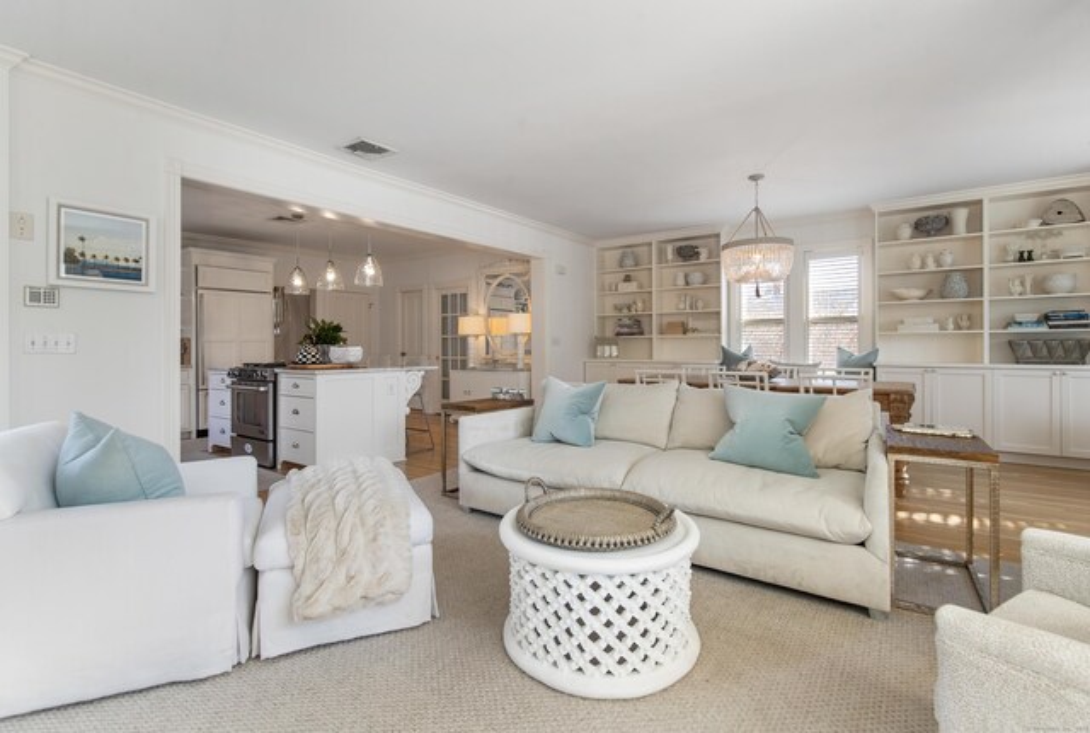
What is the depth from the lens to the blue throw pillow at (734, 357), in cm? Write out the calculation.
Opposite edges: (720, 358), (753, 358)
True size across the view: about 29.6 cm
Size in the image = 753 - 720 = 33 px
Focal length: about 550 px
Distance = focal length * true size / size in the image = 550 * 29.6 / 33 = 493.3 cm
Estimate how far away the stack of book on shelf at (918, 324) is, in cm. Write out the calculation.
Opposite edges: (897, 325), (939, 324)
True size across the view: about 41.2 cm
Size in the image = sqrt((939 - 897)^2 + (325 - 324)^2) = 42 px
Distance = focal length * true size / size in the image = 550 * 41.2 / 42 = 539.5 cm
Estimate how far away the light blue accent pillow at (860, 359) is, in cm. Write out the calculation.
Opposite edges: (836, 357), (878, 357)
True size across the view: about 33.6 cm
Size in the image = 878 - 836 = 42 px
Distance = focal length * true size / size in the image = 550 * 33.6 / 42 = 440.0 cm
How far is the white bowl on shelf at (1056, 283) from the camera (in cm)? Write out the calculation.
Opposite edges: (1041, 284), (1075, 282)
True size across the view: about 29.1 cm
Size in the image = sqrt((1075 - 1041)^2 + (284 - 282)^2) = 34 px
Distance = focal length * true size / size in the image = 550 * 29.1 / 34 = 470.7 cm
